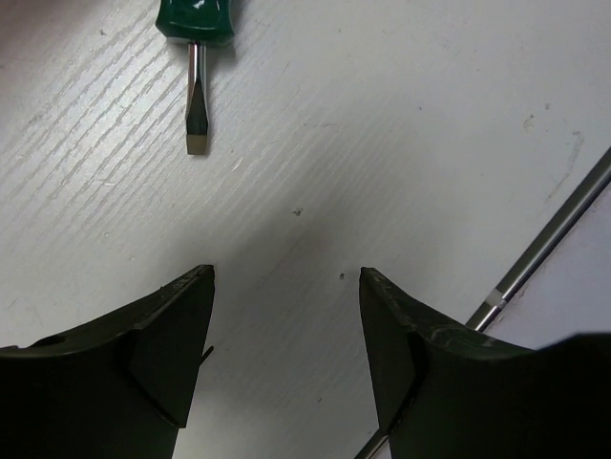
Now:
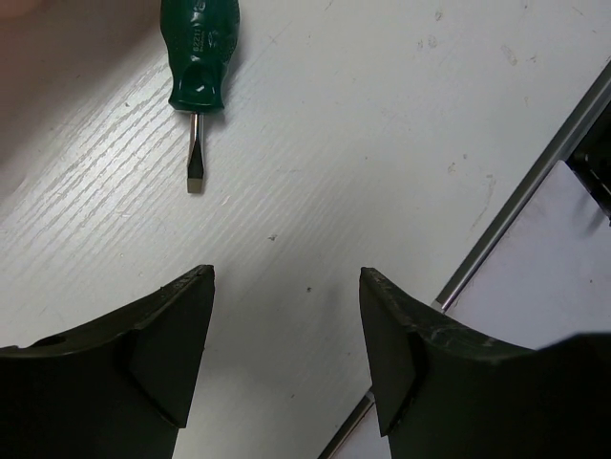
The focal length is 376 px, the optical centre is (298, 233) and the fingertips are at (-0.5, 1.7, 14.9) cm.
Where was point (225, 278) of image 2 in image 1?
[237, 263]
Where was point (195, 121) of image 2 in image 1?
[194, 56]
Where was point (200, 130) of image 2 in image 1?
[202, 68]
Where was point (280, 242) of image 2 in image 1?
[307, 217]
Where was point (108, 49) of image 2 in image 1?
out of view
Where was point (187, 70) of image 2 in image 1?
out of view
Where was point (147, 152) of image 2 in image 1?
[133, 99]
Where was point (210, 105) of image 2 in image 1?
[214, 30]
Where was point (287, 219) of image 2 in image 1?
[317, 188]
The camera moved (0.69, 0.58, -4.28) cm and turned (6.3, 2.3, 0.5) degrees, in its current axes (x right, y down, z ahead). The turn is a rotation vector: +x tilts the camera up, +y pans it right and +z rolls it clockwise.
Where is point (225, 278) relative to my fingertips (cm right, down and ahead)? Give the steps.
Match in image 1: (237, 263)
Lens distortion: small
With the camera's turn undone = (237, 263) rotated by (-6.3, -2.3, -0.5) degrees = (221, 306)
Parallax in y = 306 - 278 = 28 px
Pixels from centre = 306 - 233 = 73 px
Depth = (focal length * move down - pixels from centre * move ahead) / parallax = (376 * 0.58 - 73 * (-4.28)) / 28 = (218.08 - (-312.44)) / 28 = 530.52 / 28 = 18.9 cm
Right of the camera = (x - centre x) * depth / focal length = (225 - 298) * 18.9 / 376 = -3.7 cm
Down from the camera = (y - centre y) * depth / focal length = (278 - 233) * 18.9 / 376 = 2.3 cm
From the fingertips = (right, down, depth) - fingertips = (-3.7, 2.3, 18.9) - (-0.5, 1.7, 14.9) = (-3.2, 0.6, 4.0) cm
Between the fingers? no
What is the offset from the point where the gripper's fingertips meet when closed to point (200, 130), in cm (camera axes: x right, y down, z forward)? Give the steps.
Match in image 1: (202, 68)
Lens distortion: small, but the shift is too small to rely on once the turn is undone
Estimated depth ≈ 17.6 cm
Right of the camera = (x - centre x) * depth / focal length = (200 - 298) * 17.6 / 376 = -4.6 cm
Down from the camera = (y - centre y) * depth / focal length = (130 - 233) * 17.6 / 376 = -4.8 cm
From the fingertips = (right, down, depth) - fingertips = (-4.6, -4.8, 17.6) - (-0.5, 1.7, 14.9) = (-4.1, -6.5, 2.7) cm
Between the fingers? no
